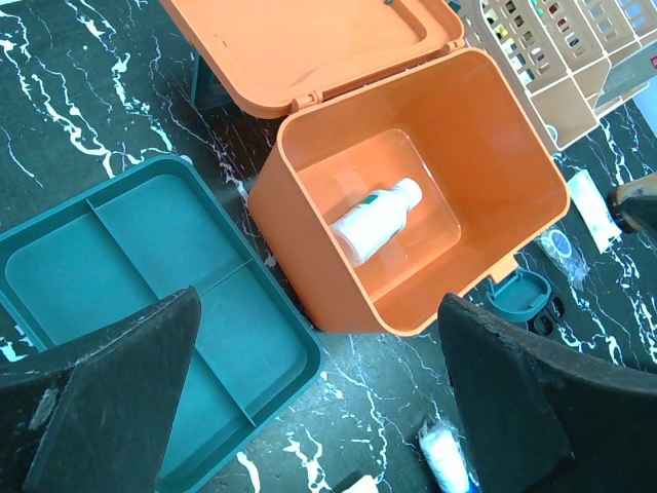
The lateral correction needed for the brown bottle at [630, 200] is to the right.
Along the tool axis, the brown bottle at [630, 200] sits beyond the tool tip by 16.4cm.
